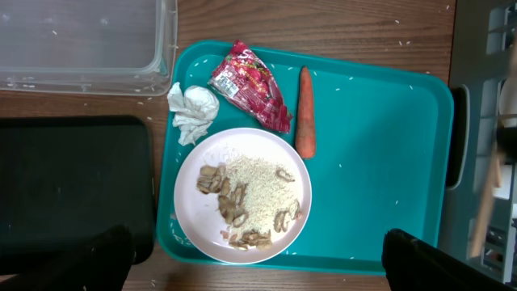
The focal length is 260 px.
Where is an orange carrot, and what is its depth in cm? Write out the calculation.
Location: (305, 128)
Endpoints: (305, 67), (305, 158)
Apparent size = 158 - 67 = 91 px
Actual size ≈ 12.8 cm
Distance from the camera = focal length × actual size / apparent size = 260 × 12.8 / 91 = 36.6 cm
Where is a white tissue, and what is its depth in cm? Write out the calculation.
Location: (195, 106)
Endpoints: (190, 86), (200, 136)
Apparent size = √((200 - 190)² + (136 - 86)²) = 51 px
Actual size ≈ 6.5 cm
Distance from the camera = focal length × actual size / apparent size = 260 × 6.5 / 51 = 33.1 cm
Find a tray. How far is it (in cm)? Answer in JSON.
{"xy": [383, 107], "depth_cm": 39.4}
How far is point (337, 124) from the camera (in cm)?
38.7
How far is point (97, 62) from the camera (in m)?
0.35
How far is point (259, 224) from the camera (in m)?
0.37
